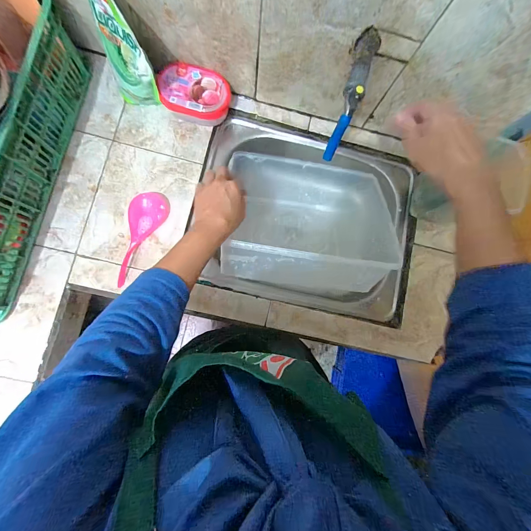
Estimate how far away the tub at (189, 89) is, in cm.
55.3
